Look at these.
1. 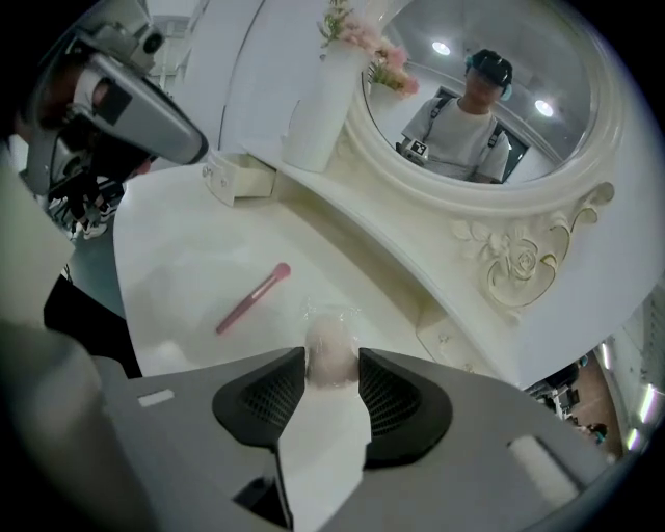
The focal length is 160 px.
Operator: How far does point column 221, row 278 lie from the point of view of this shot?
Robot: 0.167 metres
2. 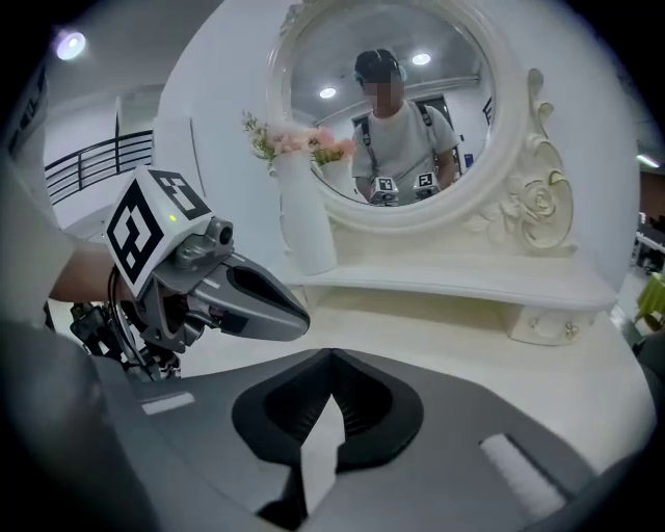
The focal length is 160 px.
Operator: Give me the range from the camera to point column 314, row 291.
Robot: 0.376 metres
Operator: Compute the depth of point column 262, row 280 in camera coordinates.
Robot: 0.162 metres
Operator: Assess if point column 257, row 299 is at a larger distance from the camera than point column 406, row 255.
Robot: no
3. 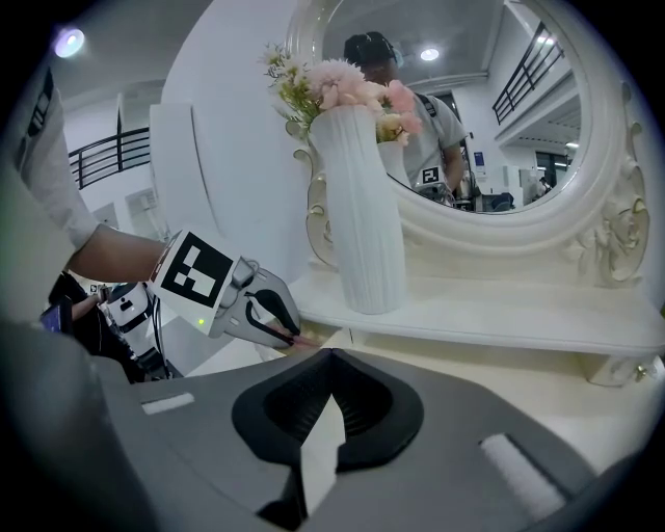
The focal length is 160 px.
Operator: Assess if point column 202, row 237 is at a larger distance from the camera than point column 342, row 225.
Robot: no
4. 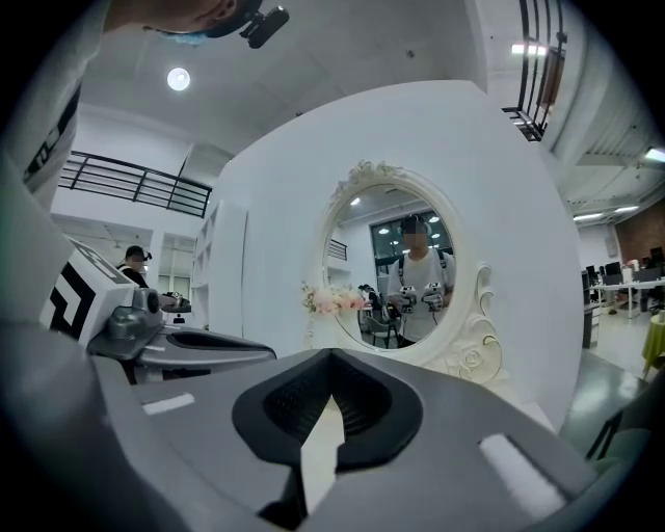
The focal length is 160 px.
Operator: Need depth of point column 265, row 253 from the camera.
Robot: 0.937 metres
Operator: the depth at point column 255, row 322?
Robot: 0.938 metres
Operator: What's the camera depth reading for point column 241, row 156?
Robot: 1.720 metres
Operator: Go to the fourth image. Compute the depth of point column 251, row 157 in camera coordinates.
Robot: 1.426 metres
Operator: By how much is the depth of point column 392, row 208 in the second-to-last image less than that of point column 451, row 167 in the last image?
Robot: 0.203 metres
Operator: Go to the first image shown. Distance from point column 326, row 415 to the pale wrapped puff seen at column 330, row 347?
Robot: 0.088 metres
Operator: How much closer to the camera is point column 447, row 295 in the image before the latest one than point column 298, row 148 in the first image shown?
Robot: 0.047 metres
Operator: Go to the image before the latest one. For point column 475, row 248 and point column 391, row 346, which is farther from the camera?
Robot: point column 391, row 346
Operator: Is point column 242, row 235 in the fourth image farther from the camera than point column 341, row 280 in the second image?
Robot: yes
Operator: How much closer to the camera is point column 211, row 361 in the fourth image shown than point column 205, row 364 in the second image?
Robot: 0.181 metres
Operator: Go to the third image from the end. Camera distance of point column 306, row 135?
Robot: 0.233 metres
